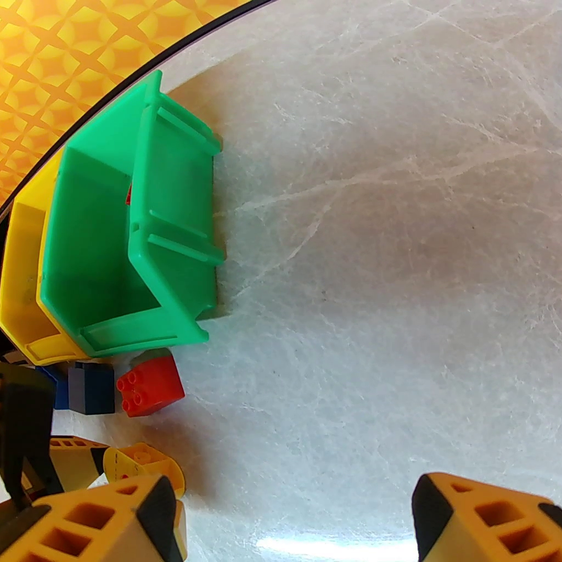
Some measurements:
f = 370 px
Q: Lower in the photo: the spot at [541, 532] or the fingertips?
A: the spot at [541, 532]
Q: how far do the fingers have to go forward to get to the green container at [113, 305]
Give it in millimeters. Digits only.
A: 185
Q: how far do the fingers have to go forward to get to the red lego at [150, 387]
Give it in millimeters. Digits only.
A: 127
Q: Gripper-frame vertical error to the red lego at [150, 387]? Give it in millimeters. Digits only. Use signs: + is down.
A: 78
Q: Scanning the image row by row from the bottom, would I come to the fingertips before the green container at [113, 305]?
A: yes
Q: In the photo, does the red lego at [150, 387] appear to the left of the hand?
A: yes
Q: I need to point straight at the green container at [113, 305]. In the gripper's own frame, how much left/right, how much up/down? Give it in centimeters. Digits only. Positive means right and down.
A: (-13.8, 4.5)
